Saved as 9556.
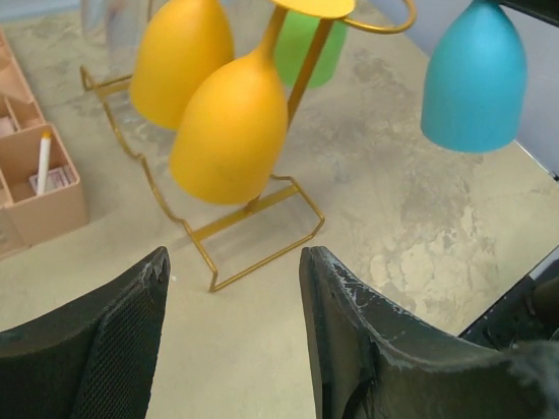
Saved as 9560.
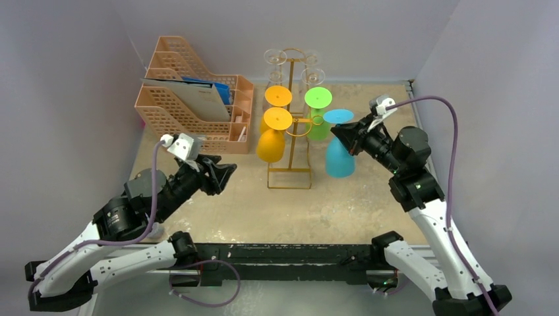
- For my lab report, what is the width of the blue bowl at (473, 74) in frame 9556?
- 7.2 cm
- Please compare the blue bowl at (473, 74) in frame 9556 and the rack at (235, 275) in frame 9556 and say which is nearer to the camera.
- the blue bowl
